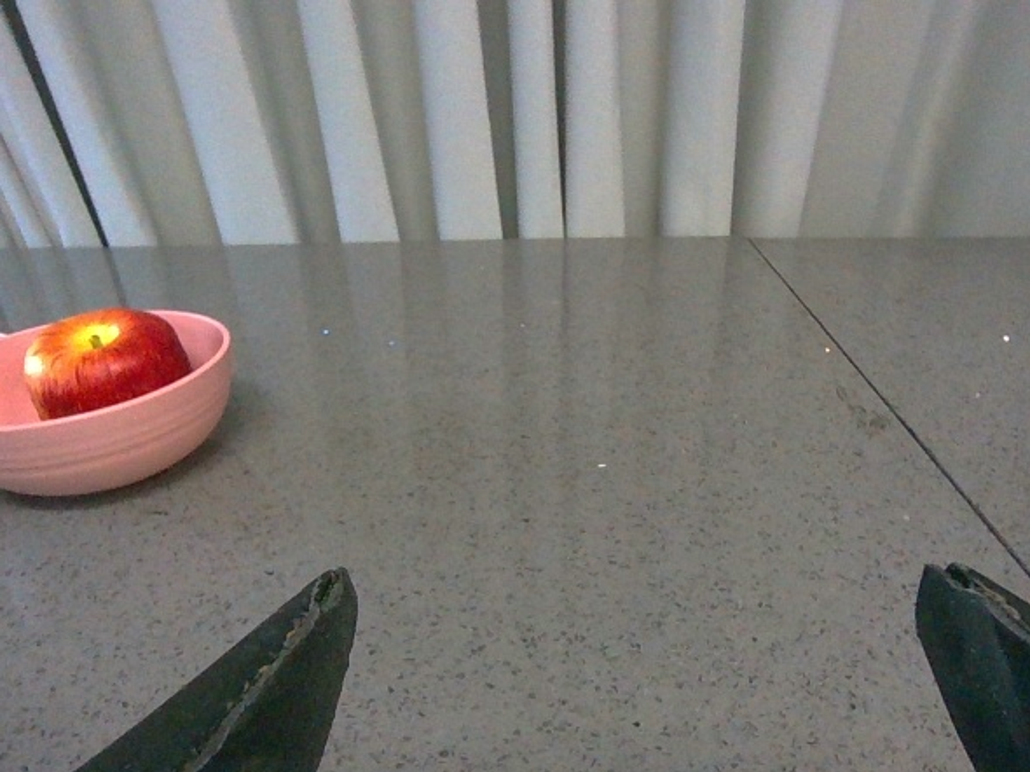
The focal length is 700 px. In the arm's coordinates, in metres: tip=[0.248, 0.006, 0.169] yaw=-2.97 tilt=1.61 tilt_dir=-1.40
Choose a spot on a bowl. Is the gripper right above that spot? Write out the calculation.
Bowl: at (102, 449)
Going straight down, the gripper lands: below the picture
Offset right in the picture: about -0.198 m
Offset up in the picture: about 0.167 m
Picture right, in the arm's axes = (cos(yaw), sin(yaw)) = (cos(-2.97), sin(-2.97)) = (-0.985, -0.171)
Picture up, in the arm's axes = (-sin(yaw), cos(yaw)) = (0.171, -0.985)
Move = offset right * picture right + offset up * picture up = -0.198 * (-0.985, -0.171) + 0.167 * (0.171, -0.985) = (0.224, -0.131) m
Target = tip + move = (0.248, 0.006) + (0.224, -0.131) = (0.472, -0.125) m
Length of the move = sqrt(0.224^2 + (-0.131)^2) = 0.259 m
Lined up (within 0.02 m)? 0.259 >= 0.02, so no
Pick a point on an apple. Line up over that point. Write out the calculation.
Apple: at (107, 357)
Going straight down, the gripper lands: below the picture
Offset right in the picture: about -0.216 m
Offset up in the picture: about 0.214 m
Picture right, in the arm's axes = (cos(yaw), sin(yaw)) = (cos(-2.97), sin(-2.97)) = (-0.985, -0.171)
Picture up, in the arm's axes = (-sin(yaw), cos(yaw)) = (0.171, -0.985)
Move = offset right * picture right + offset up * picture up = -0.216 * (-0.985, -0.171) + 0.214 * (0.171, -0.985) = (0.249, -0.174) m
Target = tip + move = (0.248, 0.006) + (0.249, -0.174) = (0.497, -0.168) m
Length of the move = sqrt(0.249^2 + (-0.174)^2) = 0.304 m
Lined up before the move (within 0.02 m)? 0.304 >= 0.02, so no
